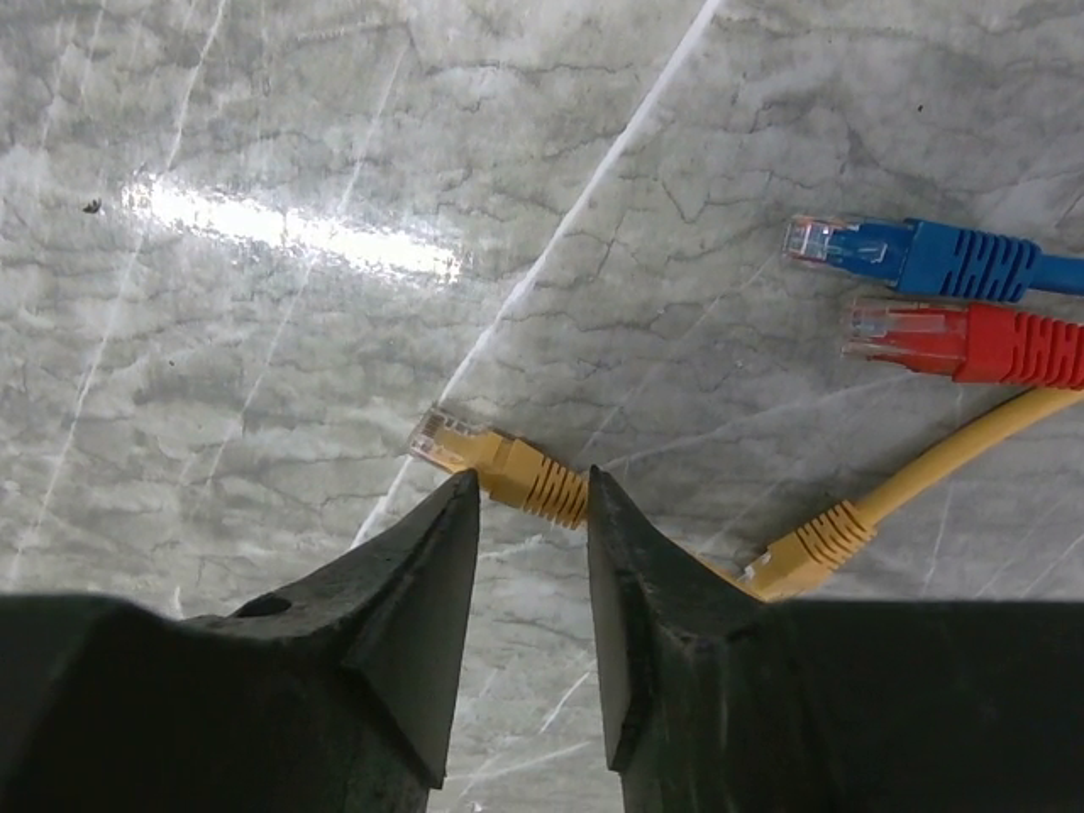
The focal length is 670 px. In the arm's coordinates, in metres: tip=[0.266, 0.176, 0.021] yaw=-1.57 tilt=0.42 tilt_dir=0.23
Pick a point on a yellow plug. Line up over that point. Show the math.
Yellow plug: pixel (495, 463)
Going straight down, the gripper lands at: (530, 484)
Gap right in the picture ≈ -0.008 m
Gap up in the picture ≈ 0.004 m
Picture right, in the arm's axes = (cos(yaw), sin(yaw)) = (cos(-1.57), sin(-1.57)) = (0.001, -1.000)
Picture up, in the arm's axes = (-sin(yaw), cos(yaw)) = (1.000, 0.001)
Move = gap right × picture right + gap up × picture up = -0.008 × (0.001, -1.000) + 0.004 × (1.000, 0.001) = (0.004, 0.008) m
New position = tip + move = (0.266, 0.176) + (0.004, 0.008) = (0.270, 0.184) m
Length of the move = √(0.004² + 0.008²) = 0.009 m
Lined up to begin with (within 0.02 m)? 0.009 < 0.02, so yes
